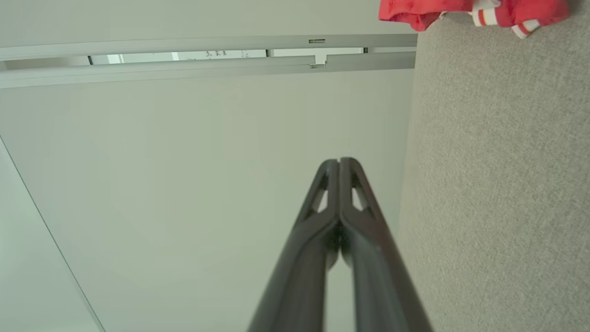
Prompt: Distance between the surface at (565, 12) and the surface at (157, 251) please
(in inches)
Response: Just about 40.3 in.

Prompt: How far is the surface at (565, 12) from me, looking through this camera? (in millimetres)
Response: 140 mm.

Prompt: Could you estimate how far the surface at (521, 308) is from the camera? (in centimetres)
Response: About 20.3 cm from the camera.

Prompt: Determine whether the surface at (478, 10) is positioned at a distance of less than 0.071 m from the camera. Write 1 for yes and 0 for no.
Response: 0

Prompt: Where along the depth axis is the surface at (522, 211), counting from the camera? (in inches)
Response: Somewhere near 7.7 in.

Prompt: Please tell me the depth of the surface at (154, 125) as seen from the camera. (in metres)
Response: 0.783 m from the camera.

